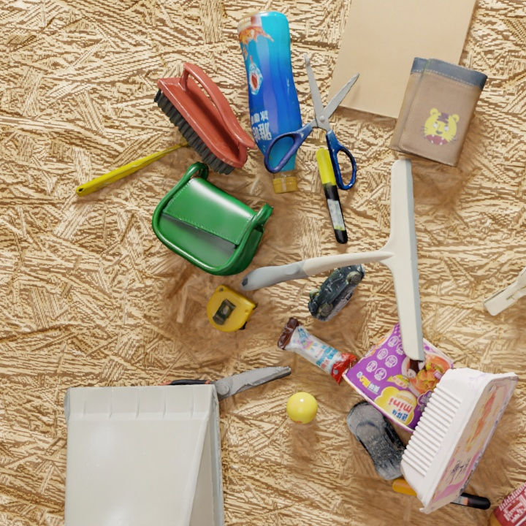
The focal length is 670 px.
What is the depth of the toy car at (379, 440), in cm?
84.9
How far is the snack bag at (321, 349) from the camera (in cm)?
85.9
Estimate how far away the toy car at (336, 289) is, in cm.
84.3
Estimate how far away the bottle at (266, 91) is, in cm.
83.1
